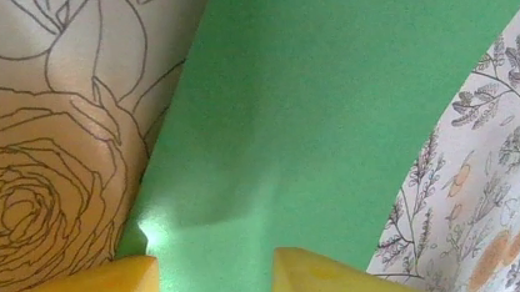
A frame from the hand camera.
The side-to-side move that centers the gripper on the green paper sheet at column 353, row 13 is 27 millimeters to the right.
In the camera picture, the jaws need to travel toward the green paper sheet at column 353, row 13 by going up.
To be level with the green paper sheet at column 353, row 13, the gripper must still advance 21 millimeters.
